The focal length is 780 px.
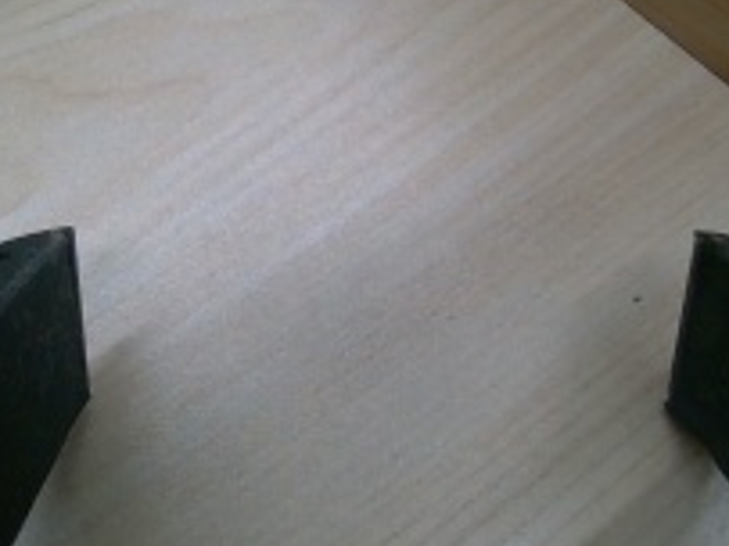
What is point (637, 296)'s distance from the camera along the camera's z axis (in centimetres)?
11.3

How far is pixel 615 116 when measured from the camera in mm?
126

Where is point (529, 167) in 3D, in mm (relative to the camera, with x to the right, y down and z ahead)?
(25, -16, 121)

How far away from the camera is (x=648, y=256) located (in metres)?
0.116

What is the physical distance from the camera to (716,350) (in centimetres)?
8.6

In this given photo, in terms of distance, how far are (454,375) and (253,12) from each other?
72mm

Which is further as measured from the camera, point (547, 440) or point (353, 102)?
point (353, 102)

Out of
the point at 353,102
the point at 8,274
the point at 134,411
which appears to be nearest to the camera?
the point at 8,274

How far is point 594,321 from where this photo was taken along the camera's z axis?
11.1 cm

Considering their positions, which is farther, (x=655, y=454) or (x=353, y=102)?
(x=353, y=102)

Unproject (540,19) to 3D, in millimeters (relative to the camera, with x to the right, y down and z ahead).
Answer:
(30, -44, 134)

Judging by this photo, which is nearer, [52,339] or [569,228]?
[52,339]

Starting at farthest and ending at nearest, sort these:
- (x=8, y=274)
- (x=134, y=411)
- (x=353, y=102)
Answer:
(x=353, y=102) > (x=134, y=411) > (x=8, y=274)

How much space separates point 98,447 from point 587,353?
66 millimetres

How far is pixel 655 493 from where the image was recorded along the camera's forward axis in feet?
0.333

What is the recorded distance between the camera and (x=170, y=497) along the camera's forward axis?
98 mm

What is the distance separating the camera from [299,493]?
0.099 meters

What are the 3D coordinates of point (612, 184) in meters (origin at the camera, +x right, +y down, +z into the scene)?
(0.037, -0.013, 0.120)

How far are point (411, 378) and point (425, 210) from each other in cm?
2.6

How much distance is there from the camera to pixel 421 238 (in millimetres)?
115

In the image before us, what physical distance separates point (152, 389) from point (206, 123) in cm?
4.4

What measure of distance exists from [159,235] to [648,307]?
0.071 m

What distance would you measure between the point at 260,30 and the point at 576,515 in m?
0.090
